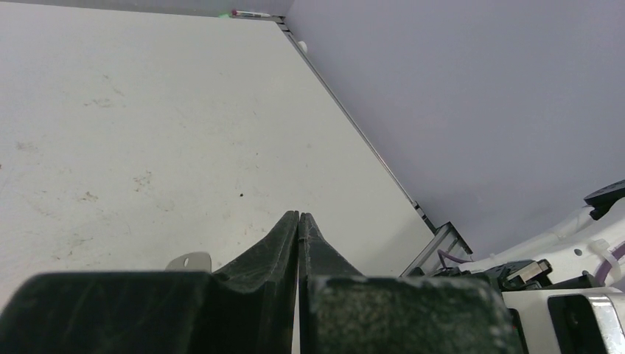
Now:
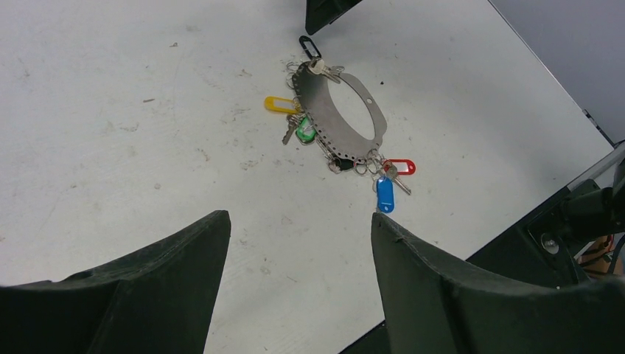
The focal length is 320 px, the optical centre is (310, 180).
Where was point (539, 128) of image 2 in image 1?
[380, 224]
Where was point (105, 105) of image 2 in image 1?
out of view
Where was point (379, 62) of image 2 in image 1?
[240, 173]
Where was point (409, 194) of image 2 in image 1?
hidden
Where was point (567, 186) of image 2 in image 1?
[401, 275]
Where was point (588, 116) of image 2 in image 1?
[417, 207]
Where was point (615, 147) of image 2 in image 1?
[436, 233]
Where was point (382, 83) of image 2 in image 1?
[241, 195]
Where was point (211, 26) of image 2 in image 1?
[52, 143]
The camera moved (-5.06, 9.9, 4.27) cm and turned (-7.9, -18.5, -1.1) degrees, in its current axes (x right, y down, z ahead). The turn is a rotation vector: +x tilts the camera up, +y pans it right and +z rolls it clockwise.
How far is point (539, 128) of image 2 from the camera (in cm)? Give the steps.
In image 1: (380, 224)
Lens distortion: small
With the camera's turn undone = (380, 224) rotated by (7.9, 18.5, 1.1) degrees = (499, 185)
Disparity in y = 185 − 128 = 57 px
Pixels from centre = 185 − 180 = 5 px
Depth = (focal length × move down − pixels from centre × move ahead) ÷ disparity = (320 × 9.9 − 5 × 4.27) ÷ 57 = (3168 − 21.35) ÷ 57 = 3146.65 ÷ 57 = 55.2 cm
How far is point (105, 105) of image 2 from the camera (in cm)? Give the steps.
In image 1: out of view, so can't triangulate
Estimated depth ≈ 35.7 cm
